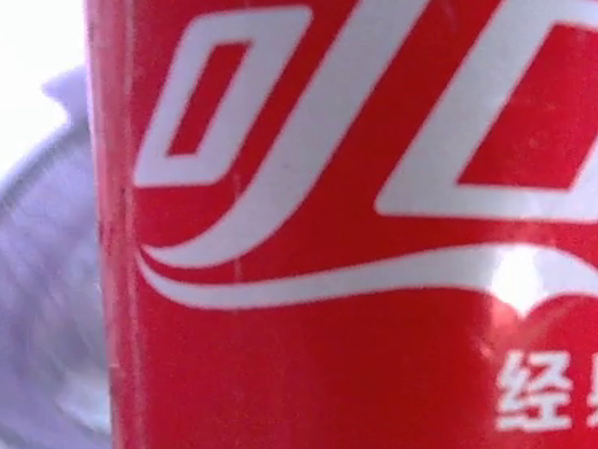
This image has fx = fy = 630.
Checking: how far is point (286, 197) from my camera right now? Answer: 0.054 m from the camera.
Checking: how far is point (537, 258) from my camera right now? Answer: 0.053 m from the camera.
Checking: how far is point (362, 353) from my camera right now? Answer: 0.053 m from the camera.
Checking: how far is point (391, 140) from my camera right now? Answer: 0.052 m from the camera.
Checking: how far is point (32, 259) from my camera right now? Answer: 0.353 m from the camera.
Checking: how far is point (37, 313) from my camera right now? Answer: 0.343 m from the camera.
